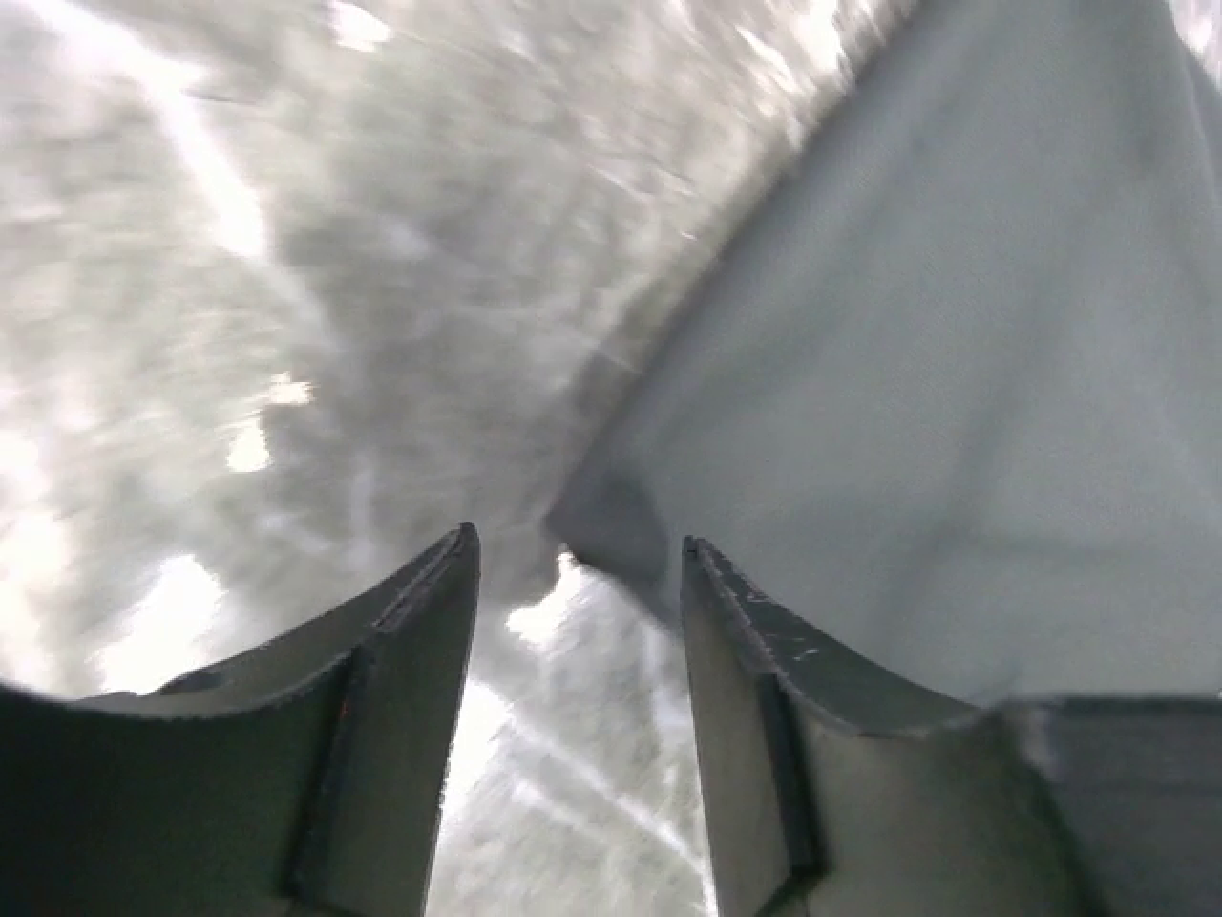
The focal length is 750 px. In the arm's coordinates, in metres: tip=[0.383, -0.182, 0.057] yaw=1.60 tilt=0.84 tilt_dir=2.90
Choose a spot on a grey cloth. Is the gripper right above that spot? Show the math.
Grey cloth: pixel (930, 402)
Spot straight below the gripper: (539, 520)
Error right in the image ≈ 0.118 m
Error up in the image ≈ 0.031 m
Image right, in the arm's axes = (cos(yaw), sin(yaw)) = (cos(1.60), sin(1.60)) = (-0.029, 1.000)
Image up, in the arm's axes = (-sin(yaw), cos(yaw)) = (-1.000, -0.029)
Move = error right * image right + error up * image up = 0.118 * (-0.029, 1.000) + 0.031 * (-1.000, -0.029) = (-0.034, 0.117) m
New position = tip + move = (0.383, -0.182) + (-0.034, 0.117) = (0.349, -0.065) m
Length of the move = sqrt((-0.034)^2 + 0.117^2) = 0.122 m
Lined up (within 0.02 m)? 0.122 >= 0.02, so no
